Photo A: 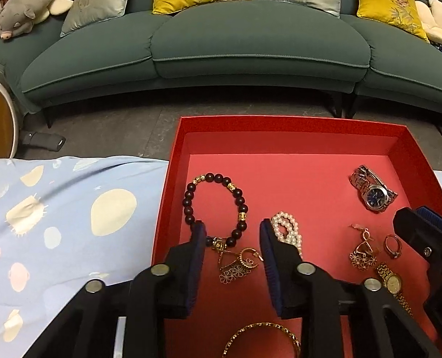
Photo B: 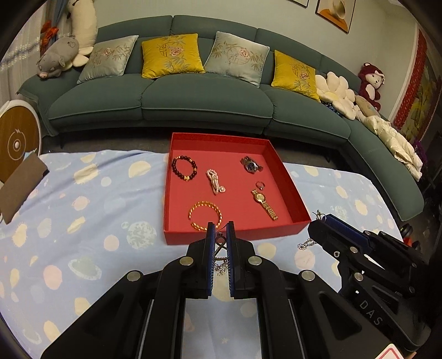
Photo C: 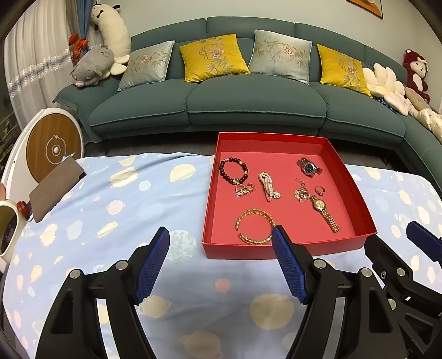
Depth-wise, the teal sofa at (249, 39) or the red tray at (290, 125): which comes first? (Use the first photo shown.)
It's the red tray.
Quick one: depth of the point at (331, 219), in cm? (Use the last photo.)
It's roughly 23.6 cm from the lens.
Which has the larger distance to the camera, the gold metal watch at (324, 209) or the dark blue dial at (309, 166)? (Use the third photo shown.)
The dark blue dial, it's more distant.
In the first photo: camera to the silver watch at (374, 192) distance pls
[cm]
Close to 17.1 cm.
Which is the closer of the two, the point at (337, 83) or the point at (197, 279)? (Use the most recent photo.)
Closer: the point at (197, 279)
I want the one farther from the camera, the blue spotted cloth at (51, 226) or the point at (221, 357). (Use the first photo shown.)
The more distant is the blue spotted cloth at (51, 226).
